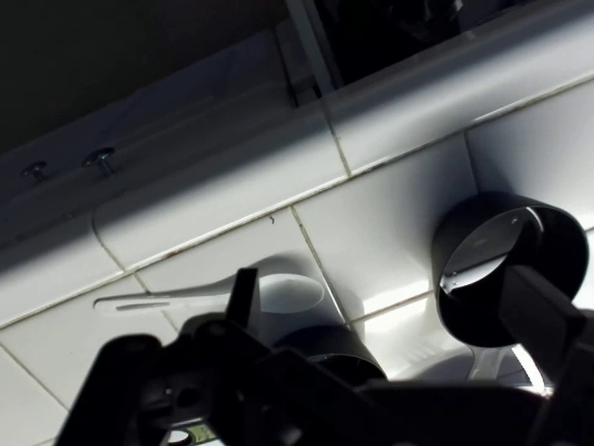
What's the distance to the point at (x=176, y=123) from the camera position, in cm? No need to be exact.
It's roughly 48 cm from the lens.
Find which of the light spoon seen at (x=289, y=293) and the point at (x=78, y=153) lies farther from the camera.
Looks like the point at (x=78, y=153).
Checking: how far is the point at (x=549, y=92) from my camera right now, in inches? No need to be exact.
10 in from the camera.
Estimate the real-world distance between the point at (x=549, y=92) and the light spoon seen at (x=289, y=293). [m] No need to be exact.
It comes to 0.20 m.
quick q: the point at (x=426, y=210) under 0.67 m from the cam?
yes
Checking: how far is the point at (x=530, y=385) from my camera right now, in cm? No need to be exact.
The depth is 34 cm.
